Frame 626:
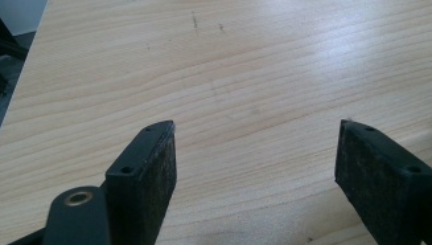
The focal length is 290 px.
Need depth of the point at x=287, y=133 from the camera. 6.5 inches.
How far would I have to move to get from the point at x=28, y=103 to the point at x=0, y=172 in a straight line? 2.3 inches.
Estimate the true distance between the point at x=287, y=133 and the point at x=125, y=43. 6.5 inches.
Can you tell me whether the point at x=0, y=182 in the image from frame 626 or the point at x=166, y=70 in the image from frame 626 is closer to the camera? The point at x=0, y=182 in the image from frame 626.
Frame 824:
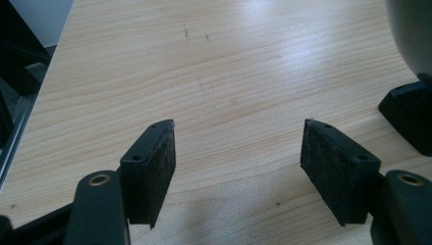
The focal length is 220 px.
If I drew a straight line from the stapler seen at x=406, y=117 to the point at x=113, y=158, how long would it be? 7.5 inches.
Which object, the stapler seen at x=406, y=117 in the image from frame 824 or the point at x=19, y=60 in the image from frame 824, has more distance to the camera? The point at x=19, y=60 in the image from frame 824.
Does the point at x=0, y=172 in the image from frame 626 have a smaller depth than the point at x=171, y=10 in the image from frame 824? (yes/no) Yes.
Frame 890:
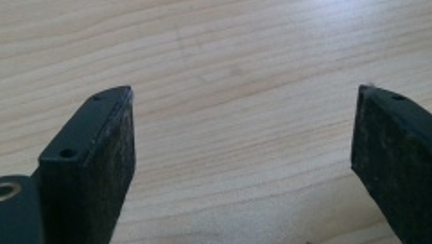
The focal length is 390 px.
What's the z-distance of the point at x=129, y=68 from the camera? 7.2 inches.
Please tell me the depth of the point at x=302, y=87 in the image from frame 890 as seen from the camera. 6.8 inches.
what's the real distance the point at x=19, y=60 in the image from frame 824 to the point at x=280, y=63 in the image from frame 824 54.2 inches.
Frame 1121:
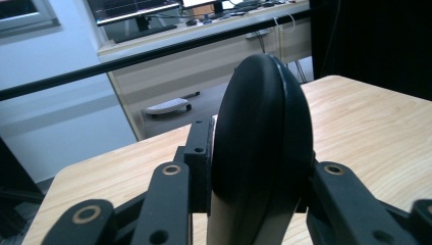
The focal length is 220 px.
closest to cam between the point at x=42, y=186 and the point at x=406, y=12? The point at x=406, y=12.
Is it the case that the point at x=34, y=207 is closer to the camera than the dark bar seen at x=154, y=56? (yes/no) No.
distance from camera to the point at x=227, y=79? 66.5 inches.
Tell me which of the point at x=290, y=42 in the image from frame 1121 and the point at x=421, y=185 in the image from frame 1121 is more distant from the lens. The point at x=290, y=42 in the image from frame 1121.
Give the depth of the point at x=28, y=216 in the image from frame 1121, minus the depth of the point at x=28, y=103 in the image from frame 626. 41.3 inches.
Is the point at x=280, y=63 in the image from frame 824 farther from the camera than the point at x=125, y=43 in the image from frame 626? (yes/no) No.
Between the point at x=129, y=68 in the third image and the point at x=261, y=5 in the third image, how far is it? 3.1 inches.
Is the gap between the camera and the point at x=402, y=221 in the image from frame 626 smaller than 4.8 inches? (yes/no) Yes.
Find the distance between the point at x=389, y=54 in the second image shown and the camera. 7.5 inches.
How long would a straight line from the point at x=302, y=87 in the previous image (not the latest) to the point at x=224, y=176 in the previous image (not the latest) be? 2.2 inches.
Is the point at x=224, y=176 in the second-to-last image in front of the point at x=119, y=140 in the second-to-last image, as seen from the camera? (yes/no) No.
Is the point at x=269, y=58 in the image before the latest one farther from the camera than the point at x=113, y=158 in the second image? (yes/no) Yes.
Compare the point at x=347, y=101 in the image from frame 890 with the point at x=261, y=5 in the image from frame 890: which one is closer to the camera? The point at x=347, y=101 in the image from frame 890.
